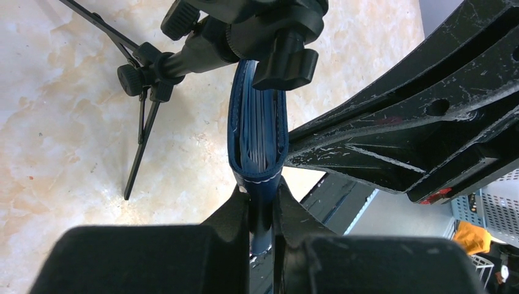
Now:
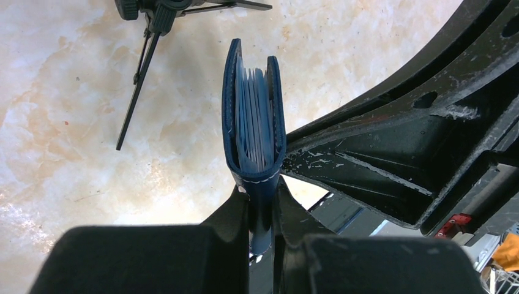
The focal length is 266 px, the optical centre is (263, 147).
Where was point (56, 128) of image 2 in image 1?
[21, 184]
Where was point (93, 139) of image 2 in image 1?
[60, 190]
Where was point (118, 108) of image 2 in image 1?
[83, 156]
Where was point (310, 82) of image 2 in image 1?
hidden
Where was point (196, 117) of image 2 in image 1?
[161, 156]
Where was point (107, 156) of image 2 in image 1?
[76, 204]
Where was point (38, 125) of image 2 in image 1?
[1, 184]
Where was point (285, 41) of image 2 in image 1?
hidden
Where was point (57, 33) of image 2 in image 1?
[17, 94]
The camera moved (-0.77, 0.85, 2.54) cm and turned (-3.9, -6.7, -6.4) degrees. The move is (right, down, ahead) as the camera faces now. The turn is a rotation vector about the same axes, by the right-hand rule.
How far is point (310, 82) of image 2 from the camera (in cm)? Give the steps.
Same point in image 1: hidden, so can't triangulate
Estimated depth ≈ 30.5 cm
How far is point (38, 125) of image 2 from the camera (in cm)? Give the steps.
Same point in image 1: (1, 184)
Lens distortion: small
Corrected for the turn = (1, 184) rotated by (3.9, 6.7, 6.4) degrees = (56, 138)
Disparity in x = 56 - 38 = 18 px
Pixels from centre = 56 - 263 = -207 px
Depth = (focal length · move right - pixels from centre · move ahead) / disparity = (266 · (-0.77) - (-207) · 2.54) / 18 = (-204.82 - (-525.78)) / 18 = 320.96 / 18 = 17.8 cm
